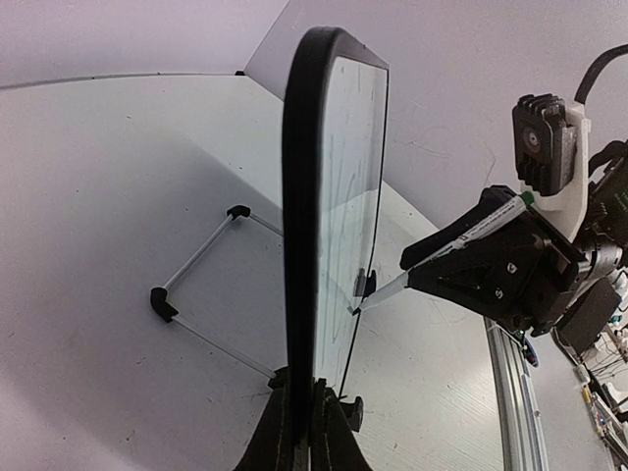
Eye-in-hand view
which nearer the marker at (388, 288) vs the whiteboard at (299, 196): whiteboard
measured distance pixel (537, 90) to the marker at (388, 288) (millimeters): 700
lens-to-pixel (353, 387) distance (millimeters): 259
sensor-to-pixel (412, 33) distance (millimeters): 637
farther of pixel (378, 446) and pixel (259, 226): pixel (259, 226)
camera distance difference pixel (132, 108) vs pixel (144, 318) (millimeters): 170
